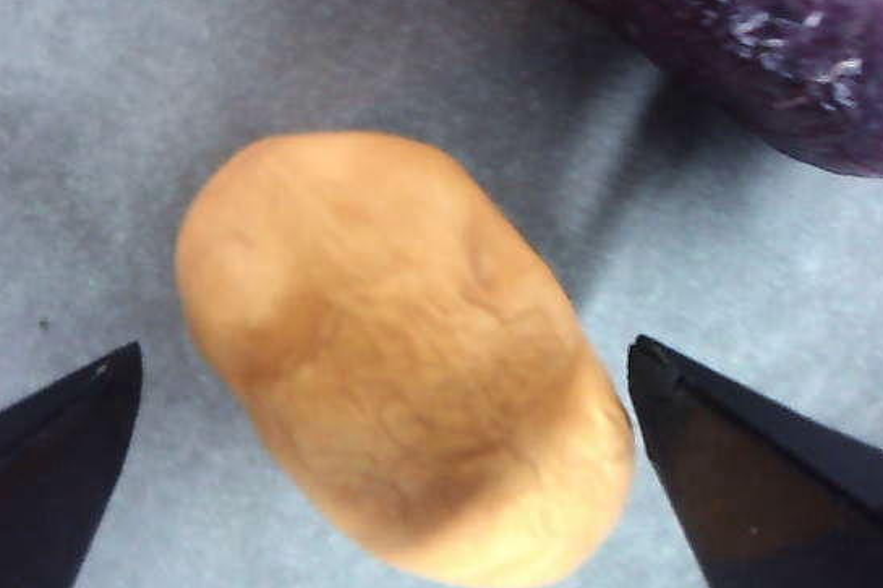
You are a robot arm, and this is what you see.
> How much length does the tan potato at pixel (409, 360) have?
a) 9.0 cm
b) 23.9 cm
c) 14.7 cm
a
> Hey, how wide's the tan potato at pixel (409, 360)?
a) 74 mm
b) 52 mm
b
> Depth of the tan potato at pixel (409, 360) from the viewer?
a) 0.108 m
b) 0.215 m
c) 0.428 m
a
